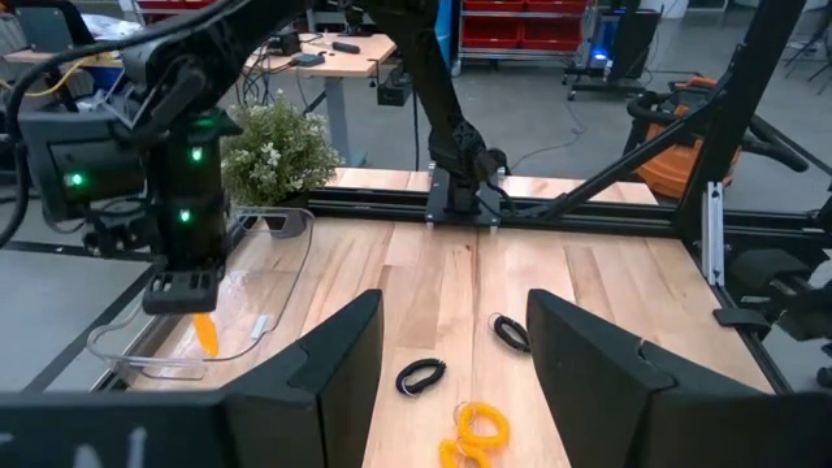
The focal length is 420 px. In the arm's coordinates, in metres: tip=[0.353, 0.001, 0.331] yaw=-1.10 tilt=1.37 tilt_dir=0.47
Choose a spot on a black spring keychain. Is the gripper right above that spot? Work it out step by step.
Black spring keychain: at (408, 389)
Spot straight below the gripper: below the picture
Gap right in the picture ≈ -0.021 m
Gap up in the picture ≈ 0.225 m
Picture right, in the arm's axes = (cos(yaw), sin(yaw)) = (cos(-1.10), sin(-1.10)) = (0.454, -0.891)
Picture up, in the arm's axes = (-sin(yaw), cos(yaw)) = (0.891, 0.454)
Move = gap right × picture right + gap up × picture up = -0.021 × (0.454, -0.891) + 0.225 × (0.891, 0.454) = (0.191, 0.121) m
Target = tip + move = (0.353, 0.001) + (0.191, 0.121) = (0.544, 0.122) m
Length of the move = √(0.191² + 0.121²) = 0.226 m
Lined up (within 0.02 m)? 0.226 ≥ 0.02, so no
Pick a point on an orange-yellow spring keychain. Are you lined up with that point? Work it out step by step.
Orange-yellow spring keychain: at (472, 443)
Spot straight below the gripper: below the picture
Gap right in the picture ≈ 0.043 m
Gap up in the picture ≈ 0.162 m
Picture right, in the arm's axes = (cos(yaw), sin(yaw)) = (cos(-1.10), sin(-1.10)) = (0.454, -0.891)
Picture up, in the arm's axes = (-sin(yaw), cos(yaw)) = (0.891, 0.454)
Move = gap right × picture right + gap up × picture up = 0.043 × (0.454, -0.891) + 0.162 × (0.891, 0.454) = (0.164, 0.035) m
Target = tip + move = (0.353, 0.001) + (0.164, 0.035) = (0.517, 0.036) m
Length of the move = √(0.164² + 0.035²) = 0.168 m
Lined up (within 0.02 m)? 0.168 ≥ 0.02, so no
